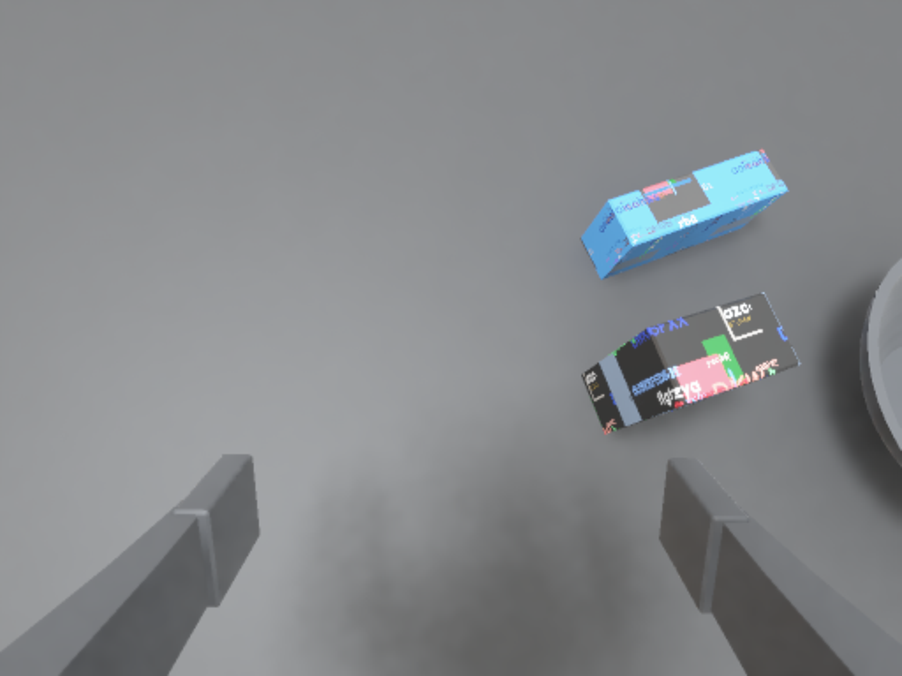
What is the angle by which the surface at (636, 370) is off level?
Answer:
90°
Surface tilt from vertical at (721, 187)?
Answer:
90°
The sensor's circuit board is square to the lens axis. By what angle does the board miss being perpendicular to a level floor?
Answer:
71°
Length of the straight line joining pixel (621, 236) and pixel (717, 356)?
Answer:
6.5 centimetres
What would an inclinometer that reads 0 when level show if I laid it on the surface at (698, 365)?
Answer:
0°
